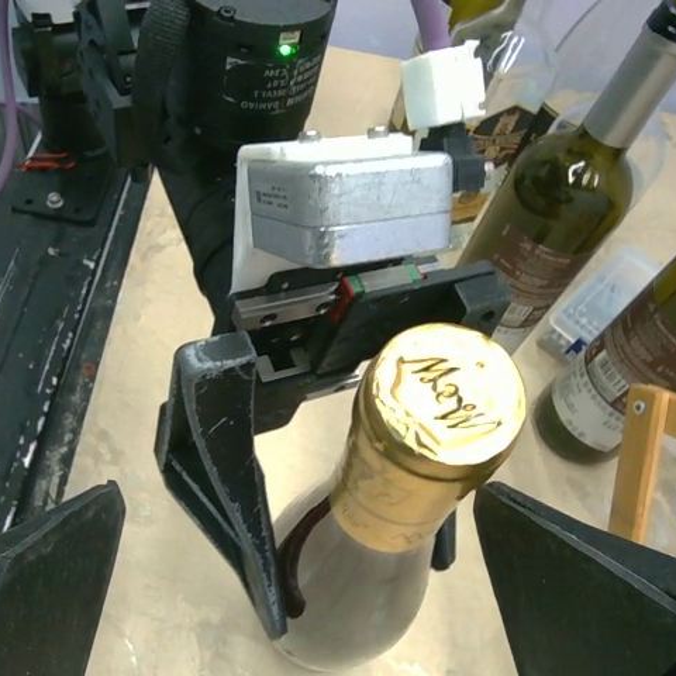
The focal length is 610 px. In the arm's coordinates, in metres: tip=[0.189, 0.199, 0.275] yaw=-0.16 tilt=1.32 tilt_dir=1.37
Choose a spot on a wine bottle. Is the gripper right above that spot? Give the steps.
Wine bottle: pixel (556, 210)
Where the gripper would land: (298, 496)
Offset right in the image ≈ 0.166 m
Offset up in the image ≈ 0.209 m
Image right, in the arm's axes = (cos(yaw), sin(yaw)) = (cos(-0.16), sin(-0.16)) = (0.987, -0.159)
Image up, in the arm's axes = (-sin(yaw), cos(yaw)) = (0.159, 0.987)
Move = offset right × image right + offset up × image up = 0.166 × (0.987, -0.159) + 0.209 × (0.159, 0.987) = (0.197, 0.180) m
Target = tip + move = (0.189, 0.199) + (0.197, 0.180) = (0.386, 0.379) m
Distance to move = √(0.197² + 0.180²) = 0.267 m
Lined up (within 0.02 m)? 0.267 ≥ 0.02, so no
